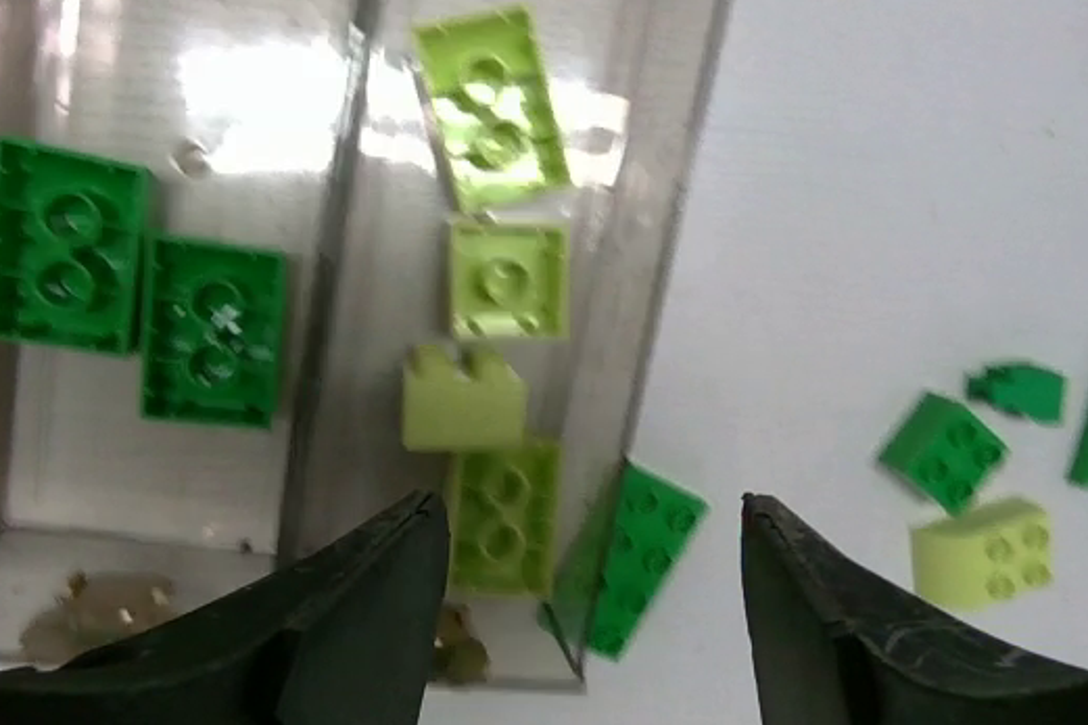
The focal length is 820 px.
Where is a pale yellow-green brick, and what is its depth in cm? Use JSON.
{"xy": [986, 556], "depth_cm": 30.4}
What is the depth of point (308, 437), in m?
0.244
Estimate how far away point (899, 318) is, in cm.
29.0
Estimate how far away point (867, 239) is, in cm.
27.9
